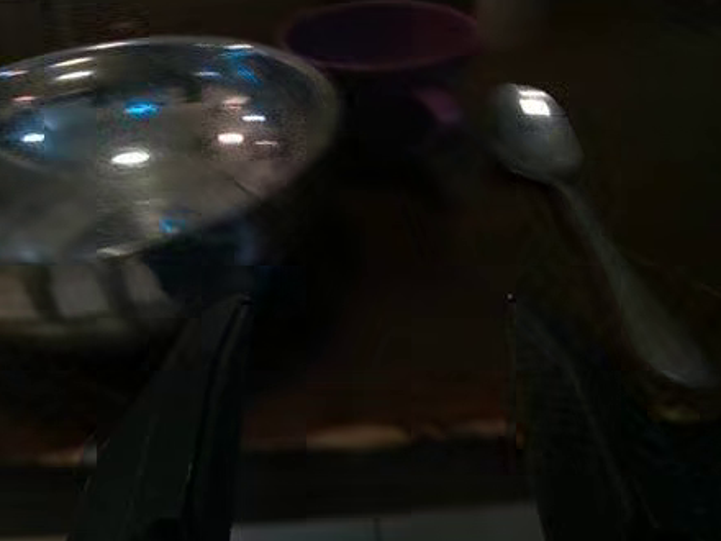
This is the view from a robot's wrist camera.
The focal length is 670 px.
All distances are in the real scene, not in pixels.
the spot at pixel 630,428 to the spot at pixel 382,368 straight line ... 0.155 m
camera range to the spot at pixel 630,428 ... 0.080 m
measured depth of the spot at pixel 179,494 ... 0.069 m
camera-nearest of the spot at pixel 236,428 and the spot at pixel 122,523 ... the spot at pixel 122,523
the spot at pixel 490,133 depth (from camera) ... 0.354 m
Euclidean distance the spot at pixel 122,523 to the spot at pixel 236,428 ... 0.026 m
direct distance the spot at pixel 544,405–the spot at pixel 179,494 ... 0.051 m
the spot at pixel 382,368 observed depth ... 0.232 m
